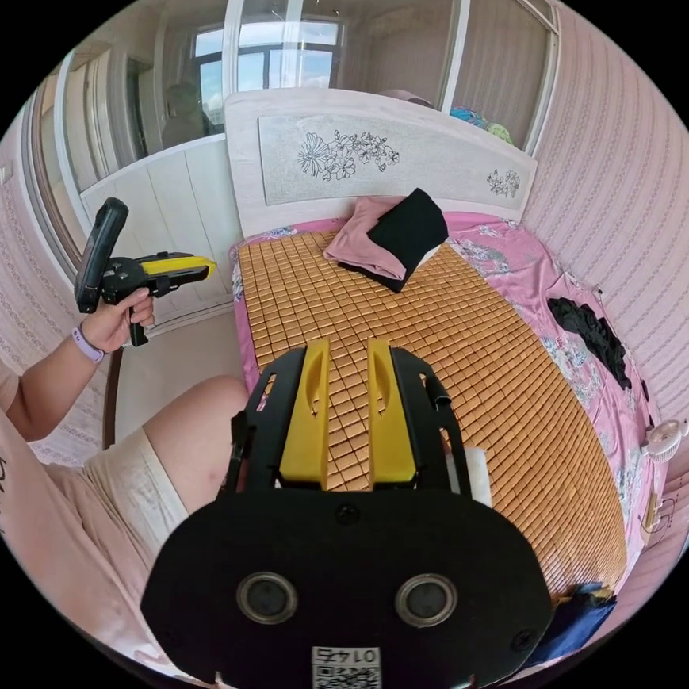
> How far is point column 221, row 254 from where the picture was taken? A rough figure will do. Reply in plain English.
It's about 1084 mm away.
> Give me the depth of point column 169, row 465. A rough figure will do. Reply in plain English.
Point column 169, row 465 sits about 311 mm away.
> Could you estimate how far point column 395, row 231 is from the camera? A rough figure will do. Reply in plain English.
Maybe 719 mm.
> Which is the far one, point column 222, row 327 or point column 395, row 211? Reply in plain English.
Point column 222, row 327 is the farther one.
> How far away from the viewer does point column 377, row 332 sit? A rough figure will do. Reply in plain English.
I'd say 635 mm.
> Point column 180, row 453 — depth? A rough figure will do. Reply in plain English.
Its depth is about 339 mm.
